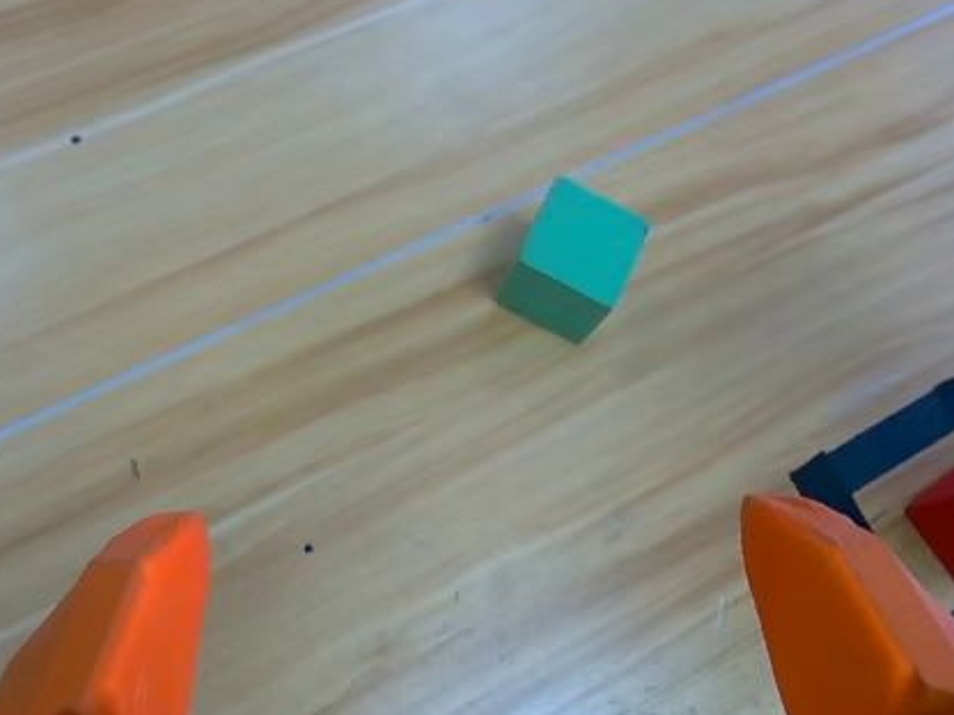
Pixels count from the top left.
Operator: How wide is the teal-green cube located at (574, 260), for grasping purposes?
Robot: 4.1 cm
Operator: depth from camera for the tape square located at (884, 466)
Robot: 38.0 cm
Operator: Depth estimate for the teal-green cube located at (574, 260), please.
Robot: 33.1 cm
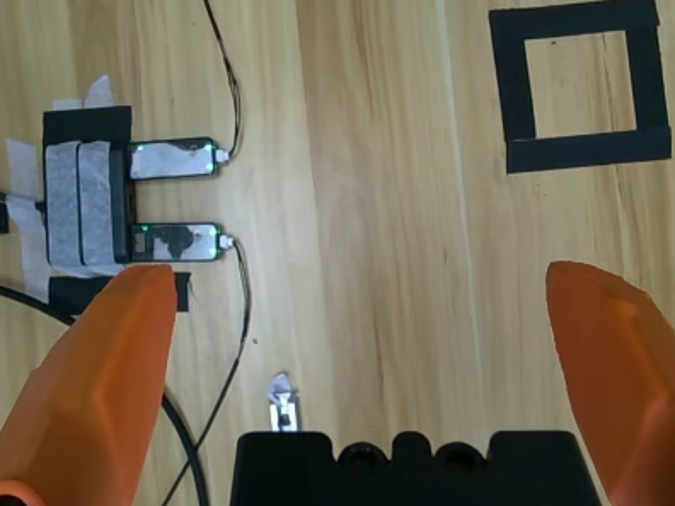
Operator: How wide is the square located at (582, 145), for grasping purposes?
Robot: 10.2 cm
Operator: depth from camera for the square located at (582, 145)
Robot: 41.1 cm
